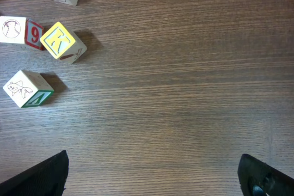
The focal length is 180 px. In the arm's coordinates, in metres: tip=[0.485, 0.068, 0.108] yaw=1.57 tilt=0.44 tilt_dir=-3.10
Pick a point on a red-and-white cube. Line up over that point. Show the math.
Red-and-white cube: pixel (19, 30)
Going straight down, the gripper lands at: (155, 127)
Error right in the picture ≈ -0.149 m
Error up in the picture ≈ 0.108 m
Picture right, in the arm's axes = (cos(yaw), sin(yaw)) = (cos(1.57), sin(1.57)) = (0.001, 1.000)
Picture up, in the arm's axes = (-sin(yaw), cos(yaw)) = (-1.000, 0.001)
Move = error right × picture right + error up × picture up = -0.149 × (0.001, 1.000) + 0.108 × (-1.000, 0.001) = (-0.108, -0.149) m
Goal = tip + move = (0.485, 0.068) + (-0.108, -0.149) = (0.377, -0.081) m
Length of the move = √((-0.108)² + (-0.149)²) = 0.184 m
Lined up already (within 0.02 m)? 0.184 ≥ 0.02, so no
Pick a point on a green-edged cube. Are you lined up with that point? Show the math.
Green-edged cube: pixel (28, 88)
Going straight down, the gripper lands at: (155, 127)
Error right in the picture ≈ -0.137 m
Error up in the picture ≈ 0.045 m
Picture right, in the arm's axes = (cos(yaw), sin(yaw)) = (cos(1.57), sin(1.57)) = (0.001, 1.000)
Picture up, in the arm's axes = (-sin(yaw), cos(yaw)) = (-1.000, 0.001)
Move = error right × picture right + error up × picture up = -0.137 × (0.001, 1.000) + 0.045 × (-1.000, 0.001) = (-0.045, -0.137) m
Goal = tip + move = (0.485, 0.068) + (-0.045, -0.137) = (0.440, -0.069) m
Length of the move = √((-0.045)² + (-0.137)²) = 0.144 m
Lined up (within 0.02 m)? 0.144 ≥ 0.02, so no
